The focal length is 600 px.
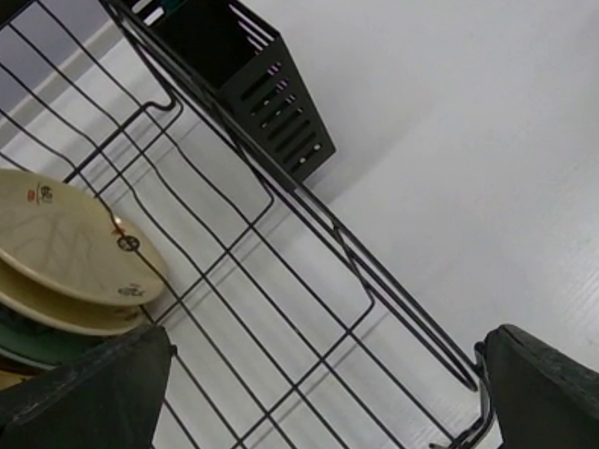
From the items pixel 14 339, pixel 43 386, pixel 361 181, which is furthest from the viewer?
pixel 361 181

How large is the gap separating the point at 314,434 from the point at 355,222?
15.7 cm

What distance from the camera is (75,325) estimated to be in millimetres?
387

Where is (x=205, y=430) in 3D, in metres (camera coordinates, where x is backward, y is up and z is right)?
(-0.425, -0.148, -0.068)

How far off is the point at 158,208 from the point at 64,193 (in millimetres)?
74

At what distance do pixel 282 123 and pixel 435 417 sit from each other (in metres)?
0.21

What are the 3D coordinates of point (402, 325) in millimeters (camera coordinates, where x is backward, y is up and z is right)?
(-406, -70, 72)

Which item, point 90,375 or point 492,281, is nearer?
point 90,375

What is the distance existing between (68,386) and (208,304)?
365mm

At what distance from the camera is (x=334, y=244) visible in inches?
17.61

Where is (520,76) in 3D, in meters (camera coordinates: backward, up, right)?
(-0.447, 0.112, 0.169)

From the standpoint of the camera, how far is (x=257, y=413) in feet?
1.37

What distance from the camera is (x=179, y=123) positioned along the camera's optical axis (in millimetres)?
544

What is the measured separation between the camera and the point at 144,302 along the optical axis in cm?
43.3

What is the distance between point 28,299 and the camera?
37.5cm

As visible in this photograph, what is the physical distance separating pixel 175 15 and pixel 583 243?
296 millimetres

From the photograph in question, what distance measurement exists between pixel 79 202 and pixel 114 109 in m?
0.12

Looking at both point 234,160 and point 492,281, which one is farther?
point 234,160

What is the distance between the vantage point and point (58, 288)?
37.7 centimetres

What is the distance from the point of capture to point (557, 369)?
0.329ft

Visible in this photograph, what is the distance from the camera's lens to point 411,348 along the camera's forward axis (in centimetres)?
39.8

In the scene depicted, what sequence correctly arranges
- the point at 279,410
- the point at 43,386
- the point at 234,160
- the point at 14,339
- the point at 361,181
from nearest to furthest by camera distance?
the point at 43,386 < the point at 14,339 < the point at 279,410 < the point at 361,181 < the point at 234,160

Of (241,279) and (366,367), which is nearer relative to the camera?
(366,367)
